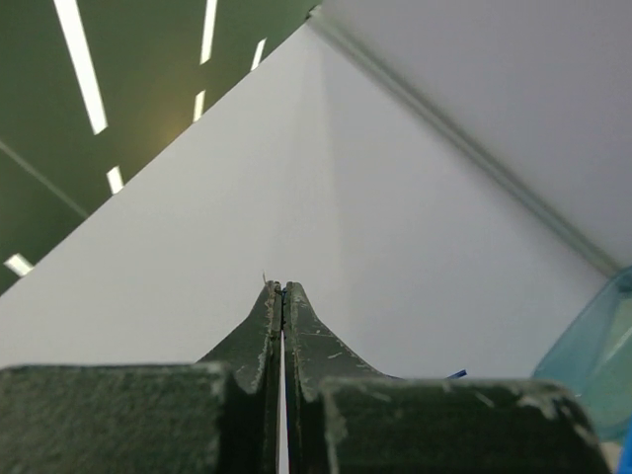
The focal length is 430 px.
point (532,168) camera distance - 37.3 in
point (150,276) → point (449,51) length - 28.2 in
point (150,276) depth - 28.3 in
camera range to point (449,51) - 33.9 in
distance from point (125,117) to point (25,152) - 29.6 in
point (214,179) range from camera - 31.6 in
